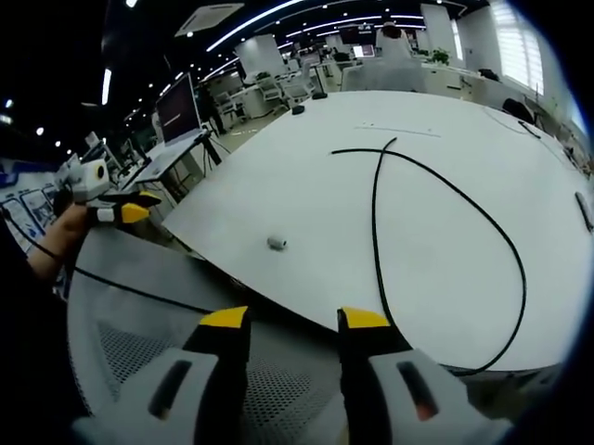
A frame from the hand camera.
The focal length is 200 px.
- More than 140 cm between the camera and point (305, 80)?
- yes
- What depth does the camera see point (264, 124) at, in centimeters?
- 356.2 cm
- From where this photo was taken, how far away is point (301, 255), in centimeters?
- 31.3 cm
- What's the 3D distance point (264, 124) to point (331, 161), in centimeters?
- 368.4 cm
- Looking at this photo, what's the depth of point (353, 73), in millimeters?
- 1023 mm
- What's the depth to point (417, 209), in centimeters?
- 29.8 cm
